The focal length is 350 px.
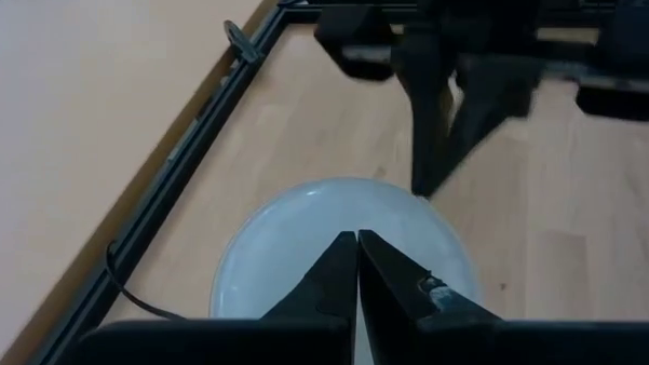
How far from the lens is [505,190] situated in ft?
1.070

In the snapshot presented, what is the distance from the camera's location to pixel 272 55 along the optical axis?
513mm

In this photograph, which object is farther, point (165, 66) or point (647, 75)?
point (165, 66)

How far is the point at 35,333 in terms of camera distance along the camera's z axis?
0.320 meters

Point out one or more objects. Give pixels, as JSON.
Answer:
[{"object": "pale dome", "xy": [301, 238]}]

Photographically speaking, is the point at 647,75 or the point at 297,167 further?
the point at 297,167

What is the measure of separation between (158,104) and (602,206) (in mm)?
523

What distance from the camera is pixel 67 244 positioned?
1.231ft

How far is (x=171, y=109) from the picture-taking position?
1.542 feet

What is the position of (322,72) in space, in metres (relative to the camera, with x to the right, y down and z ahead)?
(-0.003, -0.147, 0.469)

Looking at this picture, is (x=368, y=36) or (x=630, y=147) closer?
(x=368, y=36)

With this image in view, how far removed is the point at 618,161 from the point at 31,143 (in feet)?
2.347

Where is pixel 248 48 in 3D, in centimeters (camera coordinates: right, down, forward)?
(-10.6, -18.9, 49.1)

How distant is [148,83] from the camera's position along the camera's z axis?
51.4 cm

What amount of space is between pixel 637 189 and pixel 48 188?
25.01 inches

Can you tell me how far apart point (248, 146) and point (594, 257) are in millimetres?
354

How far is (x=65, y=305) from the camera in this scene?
0.336 metres

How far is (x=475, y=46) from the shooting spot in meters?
0.208
